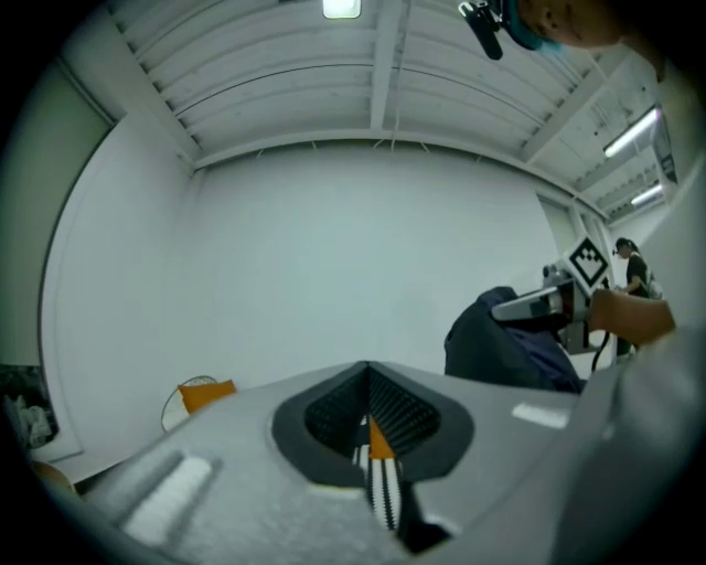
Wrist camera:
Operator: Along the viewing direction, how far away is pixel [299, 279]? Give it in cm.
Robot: Close to 128.7 centimeters.
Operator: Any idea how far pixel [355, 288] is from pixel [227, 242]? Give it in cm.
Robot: Roughly 129.6 centimeters.
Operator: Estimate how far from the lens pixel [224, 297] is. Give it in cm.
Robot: It's 121.0 centimeters away.
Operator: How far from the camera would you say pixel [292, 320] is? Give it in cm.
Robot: About 121.2 centimeters.
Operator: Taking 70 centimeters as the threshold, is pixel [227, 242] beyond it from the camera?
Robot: Yes.
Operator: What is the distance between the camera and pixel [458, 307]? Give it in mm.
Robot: That's 1307 millimeters.
